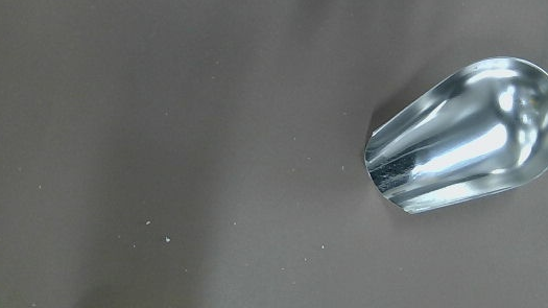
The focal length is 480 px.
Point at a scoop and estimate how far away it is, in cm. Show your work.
Location: (485, 132)
Endpoints: (497, 58), (533, 179)
Apparent span = √((533 - 497)² + (179 - 58)²) = 126 px
Real span ≈ 9.5 cm
Depth = focal length · real span / apparent span = 480 · 9.5 / 126 = 36.2 cm
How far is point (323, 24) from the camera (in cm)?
37.6
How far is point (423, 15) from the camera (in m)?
0.384
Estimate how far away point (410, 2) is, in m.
0.383
